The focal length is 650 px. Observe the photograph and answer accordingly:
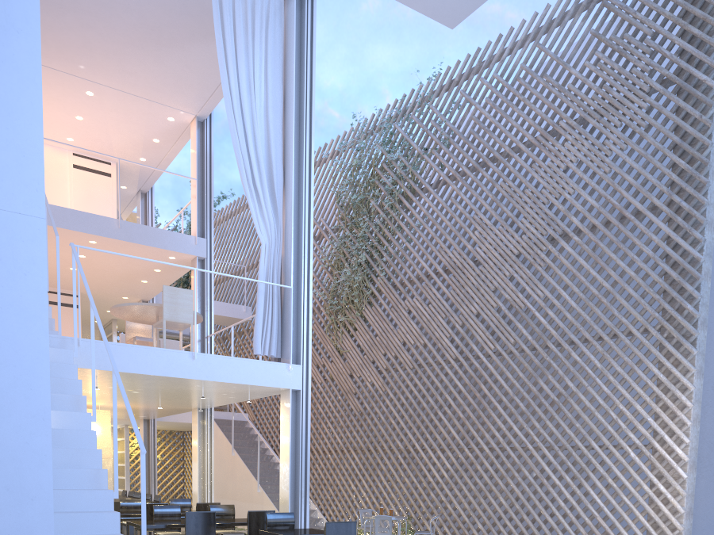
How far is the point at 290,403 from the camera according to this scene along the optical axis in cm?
443

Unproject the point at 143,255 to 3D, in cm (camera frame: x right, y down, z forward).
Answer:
(-190, -9, 637)

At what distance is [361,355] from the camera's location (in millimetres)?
6790

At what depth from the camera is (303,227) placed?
4.81 meters

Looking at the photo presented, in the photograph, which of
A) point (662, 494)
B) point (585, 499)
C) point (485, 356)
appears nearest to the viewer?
point (662, 494)

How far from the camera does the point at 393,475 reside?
20.2 ft

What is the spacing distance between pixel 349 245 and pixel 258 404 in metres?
2.38

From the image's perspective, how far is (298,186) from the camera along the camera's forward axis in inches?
194

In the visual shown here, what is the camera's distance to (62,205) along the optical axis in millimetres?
7165

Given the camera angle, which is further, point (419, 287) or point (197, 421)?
point (419, 287)

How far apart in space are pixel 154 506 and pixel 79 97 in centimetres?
367

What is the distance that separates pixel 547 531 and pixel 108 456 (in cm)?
378

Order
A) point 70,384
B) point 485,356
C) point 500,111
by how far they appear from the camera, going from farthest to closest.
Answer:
point 500,111, point 485,356, point 70,384

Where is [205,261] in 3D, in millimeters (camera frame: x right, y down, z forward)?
(-1354, -34, 6381)

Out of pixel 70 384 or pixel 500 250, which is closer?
pixel 70 384

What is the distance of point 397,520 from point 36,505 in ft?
10.5

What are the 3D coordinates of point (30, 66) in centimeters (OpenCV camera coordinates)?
(-90, -51, 219)

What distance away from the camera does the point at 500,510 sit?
500 cm

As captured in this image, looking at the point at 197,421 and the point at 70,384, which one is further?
the point at 197,421

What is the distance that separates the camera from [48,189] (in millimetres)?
7140

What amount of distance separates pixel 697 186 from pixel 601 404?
1.43 meters

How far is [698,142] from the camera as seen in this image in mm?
4693

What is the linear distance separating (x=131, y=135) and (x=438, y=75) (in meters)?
2.84
